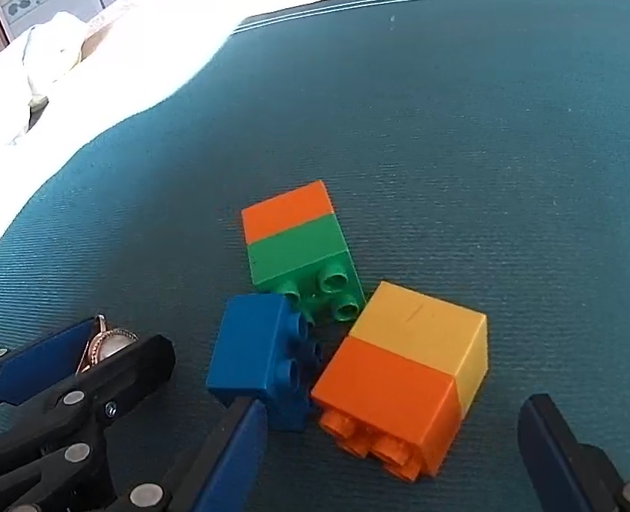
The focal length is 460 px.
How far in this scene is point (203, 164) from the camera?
0.832ft

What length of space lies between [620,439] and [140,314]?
0.593ft

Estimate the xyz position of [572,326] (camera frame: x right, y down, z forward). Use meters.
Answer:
(0.078, 0.021, 0.124)

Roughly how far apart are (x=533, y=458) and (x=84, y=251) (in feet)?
0.769

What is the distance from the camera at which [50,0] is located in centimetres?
248.2

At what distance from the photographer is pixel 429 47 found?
0.283 m

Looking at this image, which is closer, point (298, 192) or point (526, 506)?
point (526, 506)

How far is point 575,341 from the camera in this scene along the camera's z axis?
0.396ft

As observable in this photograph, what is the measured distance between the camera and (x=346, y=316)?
148 mm

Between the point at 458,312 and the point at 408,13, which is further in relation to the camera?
the point at 408,13

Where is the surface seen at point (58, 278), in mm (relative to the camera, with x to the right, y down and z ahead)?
(-142, 10, 226)

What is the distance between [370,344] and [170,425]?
0.080 meters

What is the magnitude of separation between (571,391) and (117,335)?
5.85 inches

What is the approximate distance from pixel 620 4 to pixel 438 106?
0.247 meters

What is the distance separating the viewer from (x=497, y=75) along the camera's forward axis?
0.237 m

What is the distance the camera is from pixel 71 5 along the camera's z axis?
2.563m

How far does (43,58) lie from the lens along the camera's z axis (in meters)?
0.786

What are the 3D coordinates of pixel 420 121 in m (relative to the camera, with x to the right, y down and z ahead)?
(0.051, -0.068, 0.222)

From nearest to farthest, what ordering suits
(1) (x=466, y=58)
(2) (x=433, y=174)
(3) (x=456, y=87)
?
1. (2) (x=433, y=174)
2. (3) (x=456, y=87)
3. (1) (x=466, y=58)

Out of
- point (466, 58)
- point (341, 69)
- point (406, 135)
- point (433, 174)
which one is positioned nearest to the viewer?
point (433, 174)

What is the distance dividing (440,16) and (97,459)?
1.196 ft

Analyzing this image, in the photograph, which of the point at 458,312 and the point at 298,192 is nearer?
the point at 458,312

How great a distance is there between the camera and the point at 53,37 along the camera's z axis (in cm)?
78.3
